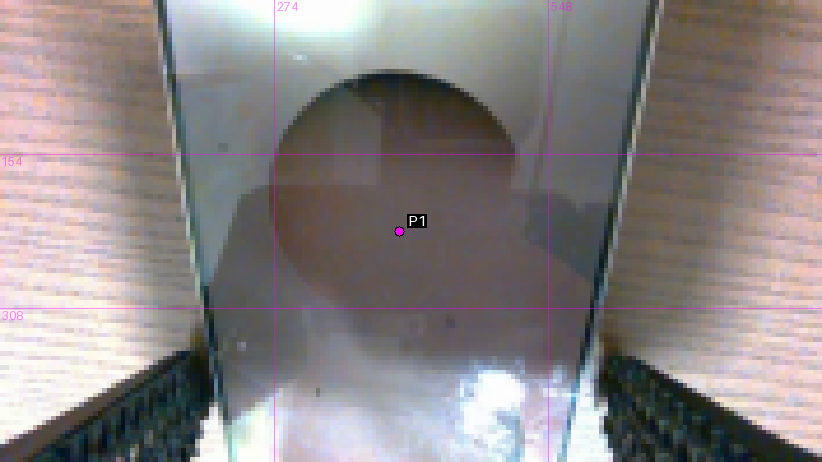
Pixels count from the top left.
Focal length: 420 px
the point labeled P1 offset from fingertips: 0.2 cm left / 3.6 cm up / 0.3 cm forward
